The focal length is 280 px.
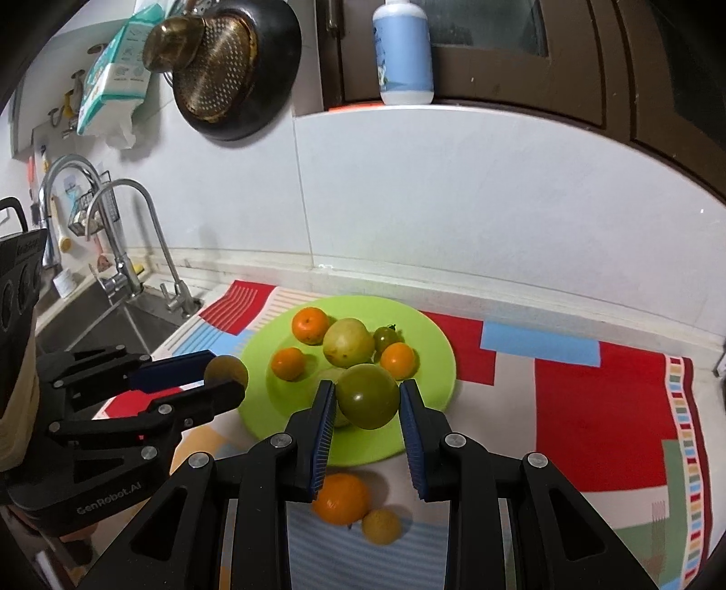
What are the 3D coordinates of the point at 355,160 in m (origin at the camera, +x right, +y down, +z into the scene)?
(-0.012, -0.165, 0.273)

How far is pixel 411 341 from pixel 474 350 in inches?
2.77

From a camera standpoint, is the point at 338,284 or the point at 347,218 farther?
the point at 338,284

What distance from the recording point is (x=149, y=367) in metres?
0.12

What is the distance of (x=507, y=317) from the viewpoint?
297 mm

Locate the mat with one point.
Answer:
(604,400)

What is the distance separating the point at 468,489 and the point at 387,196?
0.29 metres

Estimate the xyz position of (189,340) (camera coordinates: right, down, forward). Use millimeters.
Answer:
(-239, 38, 320)

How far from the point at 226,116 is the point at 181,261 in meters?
0.35

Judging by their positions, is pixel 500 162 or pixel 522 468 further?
pixel 500 162

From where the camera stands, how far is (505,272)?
0.942ft

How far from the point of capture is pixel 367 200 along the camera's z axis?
29.8 cm

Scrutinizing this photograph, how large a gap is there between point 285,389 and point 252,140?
1.013 feet

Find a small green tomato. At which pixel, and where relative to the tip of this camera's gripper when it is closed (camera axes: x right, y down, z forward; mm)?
(386,337), offset (18, -11, 147)

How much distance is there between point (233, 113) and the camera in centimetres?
24.0

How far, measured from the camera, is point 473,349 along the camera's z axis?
28.7 centimetres

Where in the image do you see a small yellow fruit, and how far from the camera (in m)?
[381,525], 0.141 m

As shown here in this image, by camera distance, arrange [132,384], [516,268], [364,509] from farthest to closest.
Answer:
[516,268] > [364,509] > [132,384]

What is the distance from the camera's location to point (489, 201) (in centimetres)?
24.9

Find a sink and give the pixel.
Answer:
(114, 318)

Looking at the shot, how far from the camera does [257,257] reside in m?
0.41

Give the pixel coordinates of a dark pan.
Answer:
(236, 68)

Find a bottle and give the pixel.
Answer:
(404,50)
